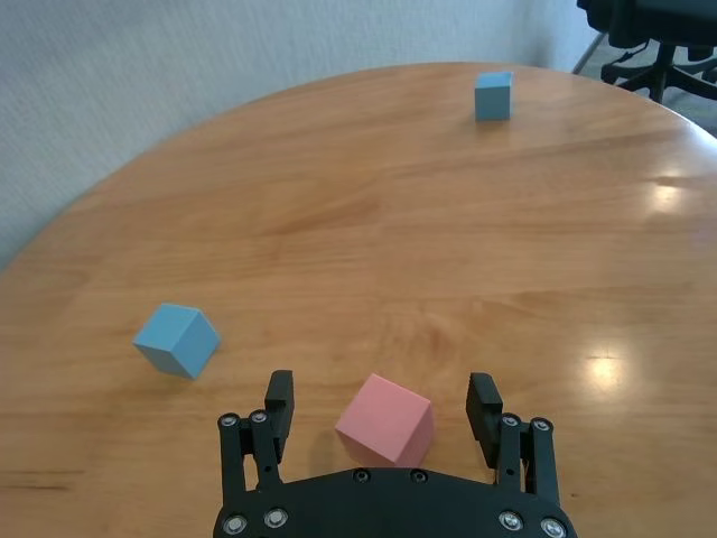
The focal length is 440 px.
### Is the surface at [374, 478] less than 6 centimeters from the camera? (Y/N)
N.

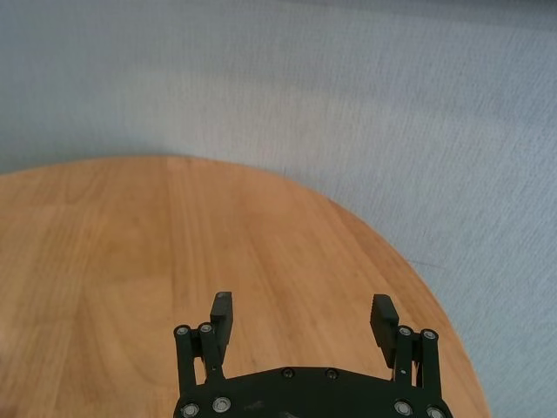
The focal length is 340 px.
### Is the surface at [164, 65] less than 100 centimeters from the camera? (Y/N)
Y.

